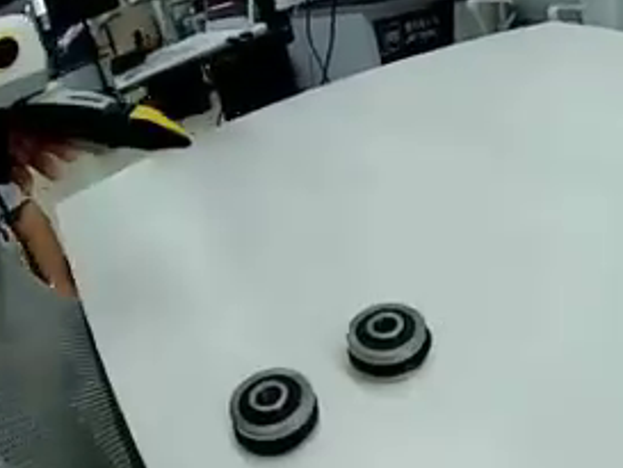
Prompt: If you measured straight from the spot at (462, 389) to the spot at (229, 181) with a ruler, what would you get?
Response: Approximately 0.353 m

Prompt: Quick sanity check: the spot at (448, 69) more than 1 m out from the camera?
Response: No

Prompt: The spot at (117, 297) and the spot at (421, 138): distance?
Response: Approximately 0.336 m

